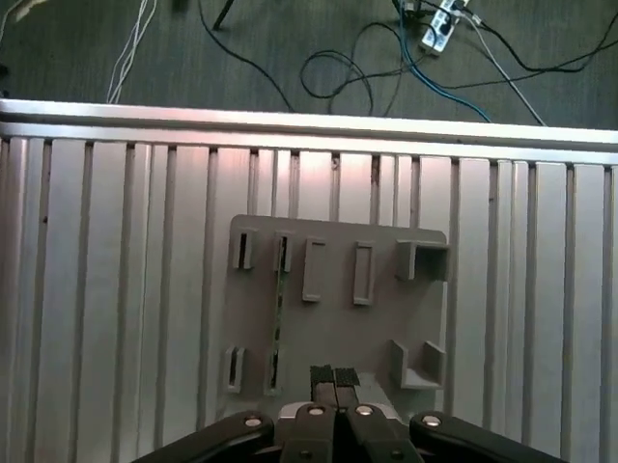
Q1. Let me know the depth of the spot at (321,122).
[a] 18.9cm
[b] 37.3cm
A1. [b] 37.3cm

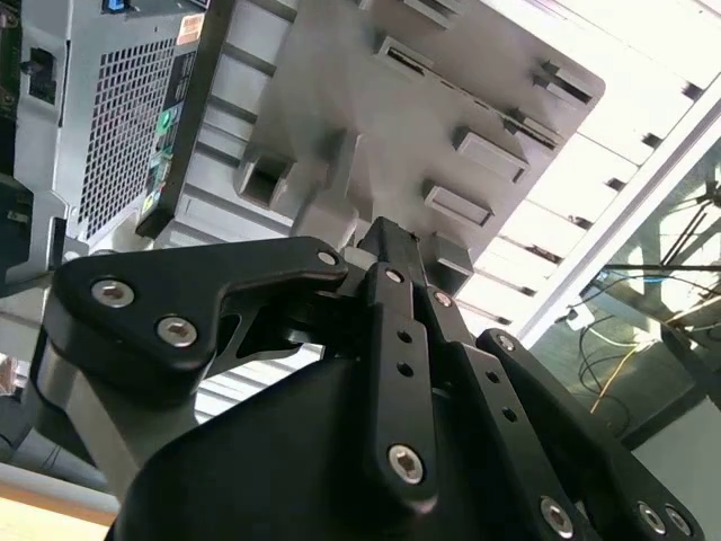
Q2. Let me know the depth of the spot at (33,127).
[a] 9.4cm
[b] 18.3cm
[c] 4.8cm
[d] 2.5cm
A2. [b] 18.3cm

